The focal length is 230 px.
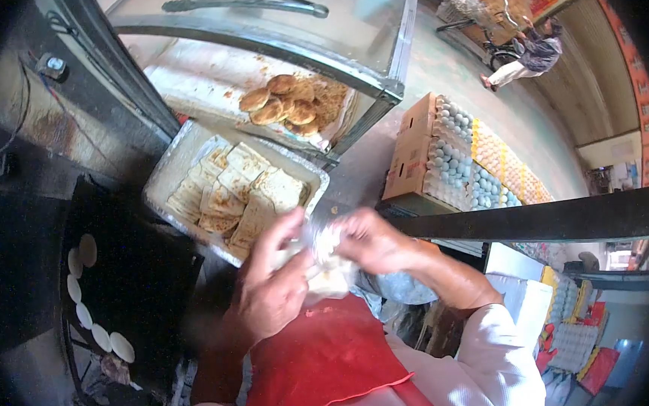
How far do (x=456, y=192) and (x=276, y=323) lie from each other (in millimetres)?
1035

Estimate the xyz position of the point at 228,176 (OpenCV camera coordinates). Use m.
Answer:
(-0.376, -0.105, 0.848)

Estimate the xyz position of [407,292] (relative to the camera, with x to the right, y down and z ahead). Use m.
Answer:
(0.338, 0.361, 0.844)

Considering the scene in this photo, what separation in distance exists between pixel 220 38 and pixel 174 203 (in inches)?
26.55

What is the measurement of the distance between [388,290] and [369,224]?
71.1 centimetres

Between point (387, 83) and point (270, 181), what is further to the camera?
point (270, 181)

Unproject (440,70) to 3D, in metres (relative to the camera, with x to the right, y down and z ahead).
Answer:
(1.209, -1.373, 1.892)

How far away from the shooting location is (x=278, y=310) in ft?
0.718

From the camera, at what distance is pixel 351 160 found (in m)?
1.526

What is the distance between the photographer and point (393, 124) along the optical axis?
1573 millimetres

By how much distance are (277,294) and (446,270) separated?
229 millimetres

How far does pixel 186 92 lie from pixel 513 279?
1245mm

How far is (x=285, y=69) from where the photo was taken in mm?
716

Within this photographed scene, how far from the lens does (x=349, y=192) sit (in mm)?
1492

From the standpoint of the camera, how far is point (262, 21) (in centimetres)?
68.3

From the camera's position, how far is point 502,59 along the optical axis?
1695 mm

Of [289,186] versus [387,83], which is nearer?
[387,83]

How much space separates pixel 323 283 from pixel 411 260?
0.187 m

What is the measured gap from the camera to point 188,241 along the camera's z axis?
0.649 meters

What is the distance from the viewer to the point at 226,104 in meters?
0.641
